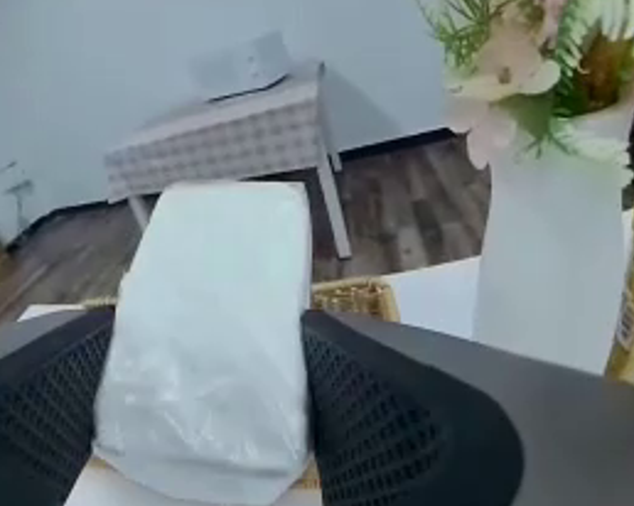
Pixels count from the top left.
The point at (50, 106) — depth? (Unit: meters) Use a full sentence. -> The camera sees the point at (50, 106) at a depth of 2.217 meters.
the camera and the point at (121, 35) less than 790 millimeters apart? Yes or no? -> no
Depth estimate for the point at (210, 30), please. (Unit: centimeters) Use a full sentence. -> Along the camera's viewing axis, the point at (210, 30) is 191.9 centimeters out.
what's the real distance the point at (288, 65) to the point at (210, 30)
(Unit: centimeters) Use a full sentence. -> The distance from the point at (288, 65) to the point at (210, 30) is 70.3 centimeters.
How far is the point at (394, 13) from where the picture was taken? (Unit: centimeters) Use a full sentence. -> The point at (394, 13) lies at roughly 187.2 centimeters from the camera.
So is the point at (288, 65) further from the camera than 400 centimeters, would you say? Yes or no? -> no
